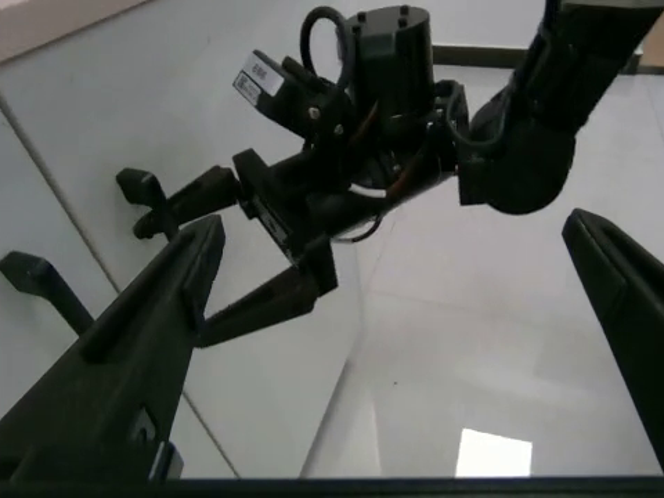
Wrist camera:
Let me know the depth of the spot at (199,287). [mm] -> Roughly 116 millimeters.
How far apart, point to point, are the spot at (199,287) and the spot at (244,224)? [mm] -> Roughly 349 millimeters.
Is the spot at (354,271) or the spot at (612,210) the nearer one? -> The spot at (354,271).
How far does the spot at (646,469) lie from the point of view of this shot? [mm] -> Roughly 731 millimeters.
